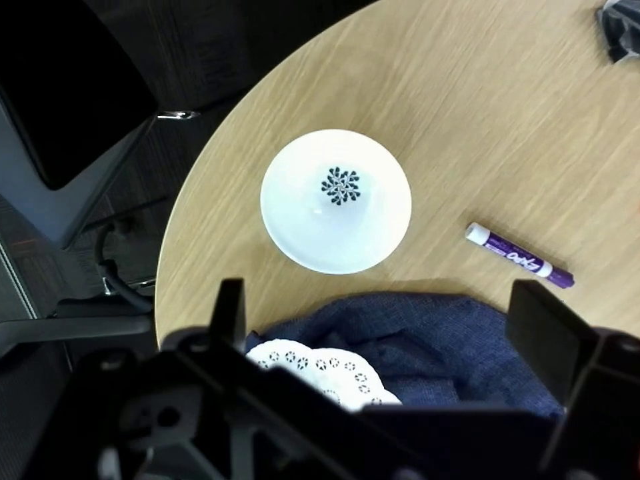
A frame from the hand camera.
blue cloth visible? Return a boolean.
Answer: true
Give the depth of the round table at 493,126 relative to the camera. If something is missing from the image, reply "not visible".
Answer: 486 mm
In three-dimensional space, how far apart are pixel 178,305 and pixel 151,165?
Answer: 842 mm
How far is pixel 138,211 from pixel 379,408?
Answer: 1409 mm
